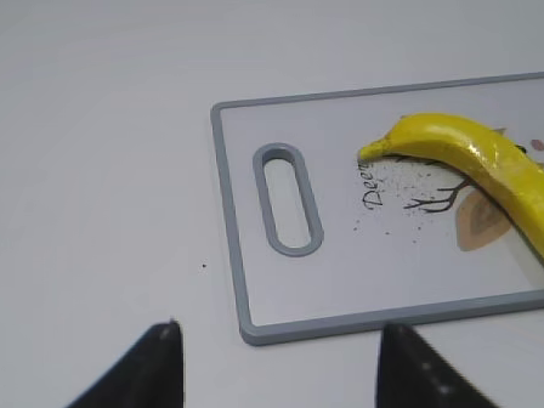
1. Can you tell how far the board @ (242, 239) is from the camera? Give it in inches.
16.5 in.
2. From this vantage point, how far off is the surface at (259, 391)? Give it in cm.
35.3 cm.
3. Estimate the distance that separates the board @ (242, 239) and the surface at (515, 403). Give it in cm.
19.9 cm.
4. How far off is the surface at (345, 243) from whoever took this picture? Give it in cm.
41.6 cm.
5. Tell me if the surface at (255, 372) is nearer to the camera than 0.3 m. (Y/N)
N.
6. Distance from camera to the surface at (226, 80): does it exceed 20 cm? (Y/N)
Y.
